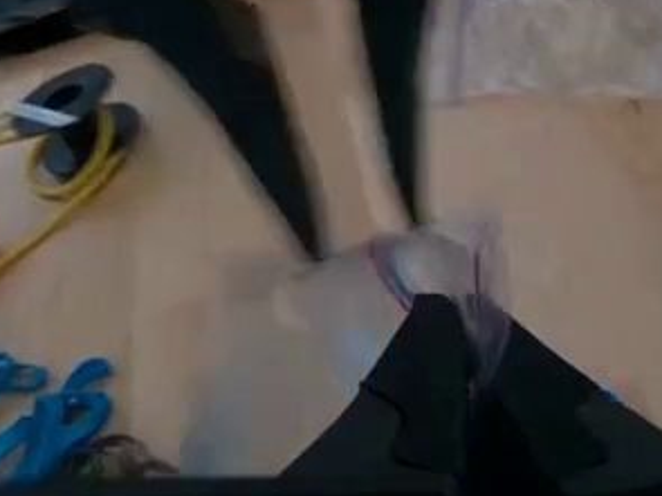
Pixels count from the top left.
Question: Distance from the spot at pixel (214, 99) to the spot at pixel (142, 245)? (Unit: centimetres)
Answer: about 25.9 cm

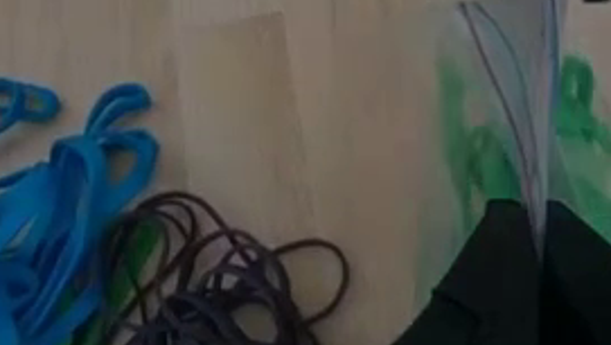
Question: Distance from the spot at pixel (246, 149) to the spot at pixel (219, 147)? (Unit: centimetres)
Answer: about 1.0 cm

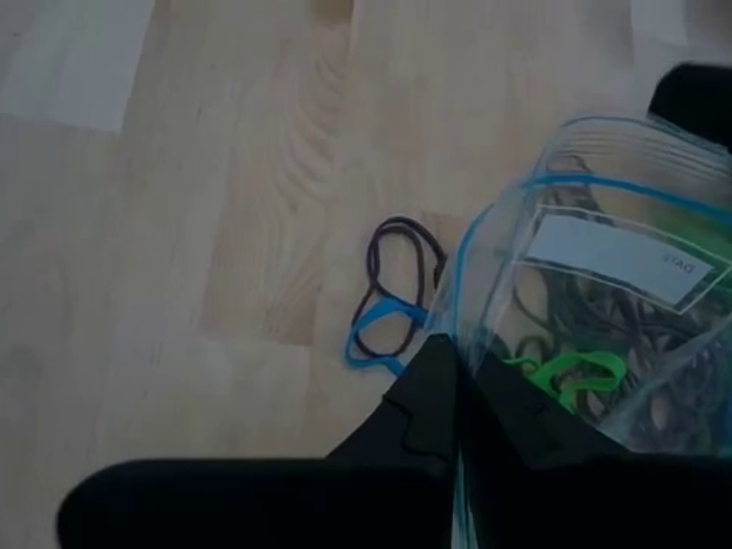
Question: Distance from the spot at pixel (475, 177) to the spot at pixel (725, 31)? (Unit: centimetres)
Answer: about 23.7 cm

